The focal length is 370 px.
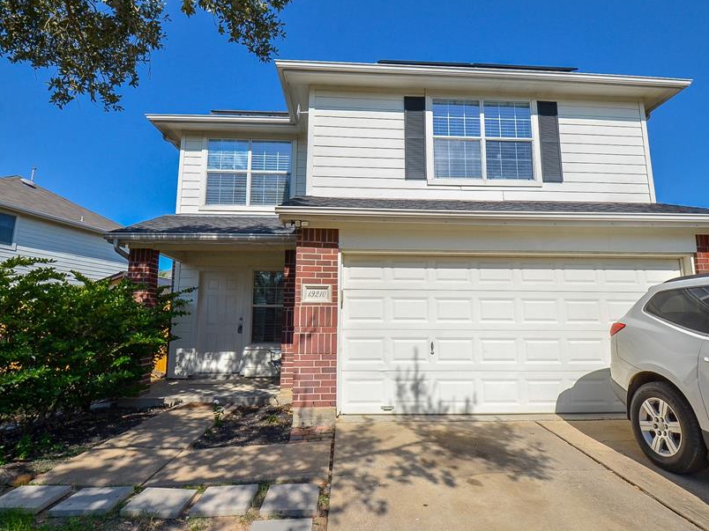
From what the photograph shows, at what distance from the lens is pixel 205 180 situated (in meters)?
8.36

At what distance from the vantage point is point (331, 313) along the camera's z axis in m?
4.81

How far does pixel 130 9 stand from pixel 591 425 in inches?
318

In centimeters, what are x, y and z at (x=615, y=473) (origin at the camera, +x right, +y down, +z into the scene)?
(233, 186, 312)

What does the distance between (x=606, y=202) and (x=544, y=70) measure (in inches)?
107

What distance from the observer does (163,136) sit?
8744mm

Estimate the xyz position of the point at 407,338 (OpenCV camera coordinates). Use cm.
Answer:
(73, 100, 494)

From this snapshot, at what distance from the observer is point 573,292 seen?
5.03 meters

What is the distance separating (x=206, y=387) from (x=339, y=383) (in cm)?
331

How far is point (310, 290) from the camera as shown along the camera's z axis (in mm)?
4854

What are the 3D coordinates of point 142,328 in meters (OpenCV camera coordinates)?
(-3.27, 0.99, 5.85)

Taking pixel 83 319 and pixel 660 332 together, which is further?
pixel 83 319

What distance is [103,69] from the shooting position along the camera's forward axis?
19.1ft

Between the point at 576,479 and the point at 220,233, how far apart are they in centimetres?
592

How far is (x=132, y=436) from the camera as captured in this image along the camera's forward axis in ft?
14.8

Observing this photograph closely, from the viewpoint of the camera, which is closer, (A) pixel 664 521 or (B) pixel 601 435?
(A) pixel 664 521

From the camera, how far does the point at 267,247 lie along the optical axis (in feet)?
22.9

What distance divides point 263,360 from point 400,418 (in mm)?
4071

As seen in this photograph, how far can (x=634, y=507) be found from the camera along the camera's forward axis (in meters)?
2.58

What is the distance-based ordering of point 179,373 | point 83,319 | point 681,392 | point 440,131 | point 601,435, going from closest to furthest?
point 681,392
point 601,435
point 83,319
point 440,131
point 179,373

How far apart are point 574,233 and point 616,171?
2.25m

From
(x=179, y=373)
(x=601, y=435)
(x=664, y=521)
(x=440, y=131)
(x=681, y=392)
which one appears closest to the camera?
(x=664, y=521)
